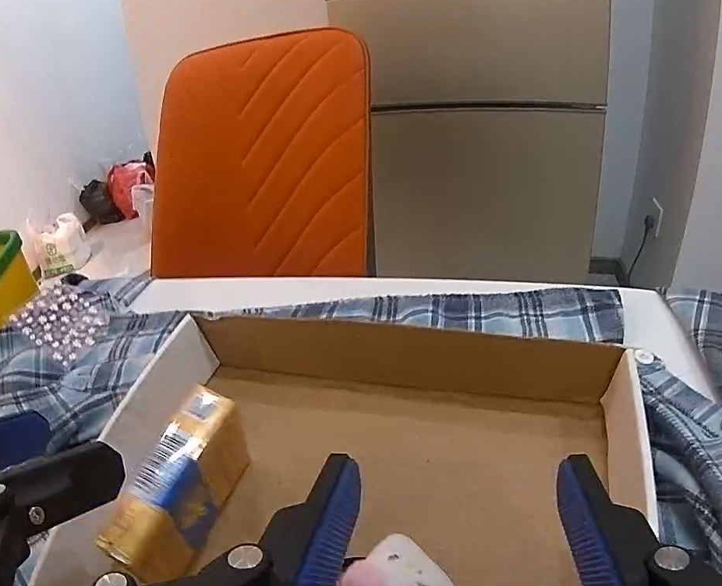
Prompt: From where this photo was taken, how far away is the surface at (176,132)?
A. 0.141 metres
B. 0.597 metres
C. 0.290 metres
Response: B

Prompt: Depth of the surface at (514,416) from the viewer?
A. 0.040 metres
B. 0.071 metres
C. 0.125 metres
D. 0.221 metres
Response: D

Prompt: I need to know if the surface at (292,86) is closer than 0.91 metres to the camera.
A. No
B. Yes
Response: B

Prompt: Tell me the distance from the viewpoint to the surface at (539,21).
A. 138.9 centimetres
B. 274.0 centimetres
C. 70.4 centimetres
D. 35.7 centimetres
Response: C

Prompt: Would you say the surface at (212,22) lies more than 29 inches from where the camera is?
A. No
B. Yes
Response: B

